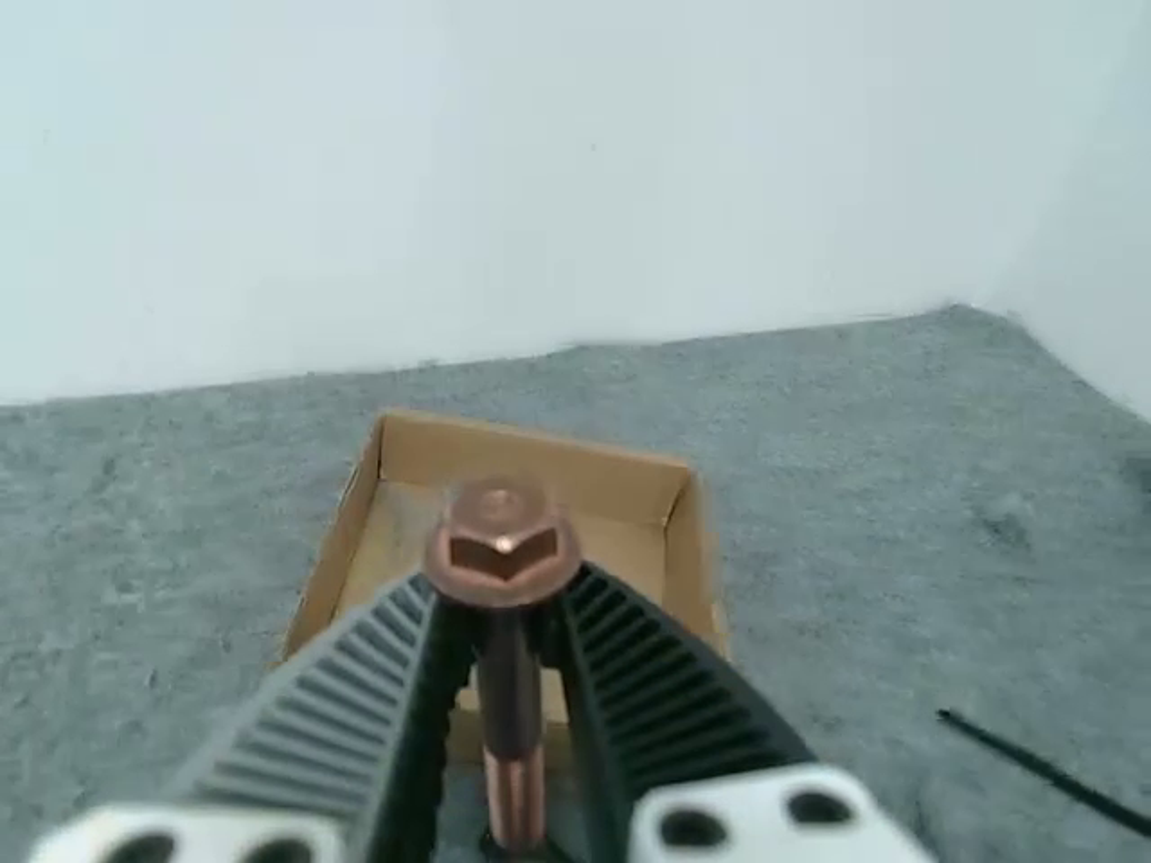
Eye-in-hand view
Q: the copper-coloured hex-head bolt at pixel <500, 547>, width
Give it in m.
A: That'd be about 0.020 metres.
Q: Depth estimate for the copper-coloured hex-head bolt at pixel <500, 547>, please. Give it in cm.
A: Approximately 10.7 centimetres.
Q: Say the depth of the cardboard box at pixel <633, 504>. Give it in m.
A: I'd say 0.470 metres.
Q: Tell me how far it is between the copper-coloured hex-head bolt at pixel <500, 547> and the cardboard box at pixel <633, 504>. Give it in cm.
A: ~36.8 centimetres
